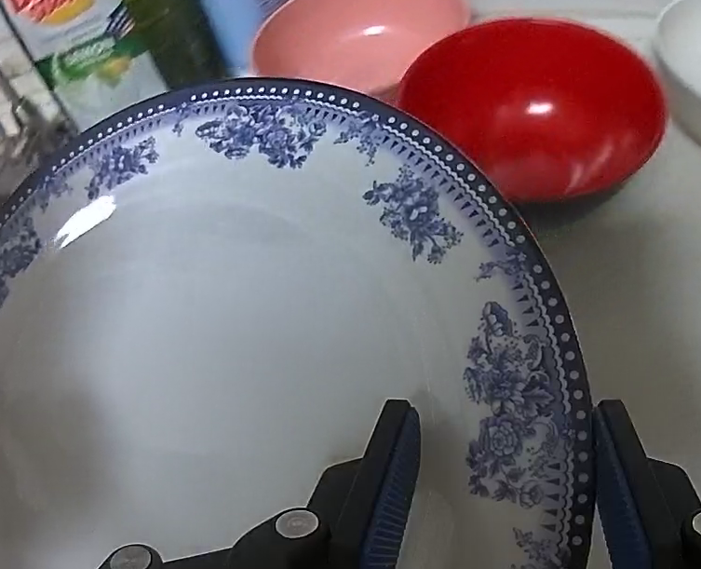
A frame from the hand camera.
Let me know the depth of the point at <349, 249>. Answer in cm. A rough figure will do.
15 cm or so.
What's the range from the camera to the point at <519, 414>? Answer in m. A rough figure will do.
Around 0.11 m.
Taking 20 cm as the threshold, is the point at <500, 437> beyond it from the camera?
no
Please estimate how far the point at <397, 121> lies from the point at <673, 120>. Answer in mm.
That's roughly 223 mm.
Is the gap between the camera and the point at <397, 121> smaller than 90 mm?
no
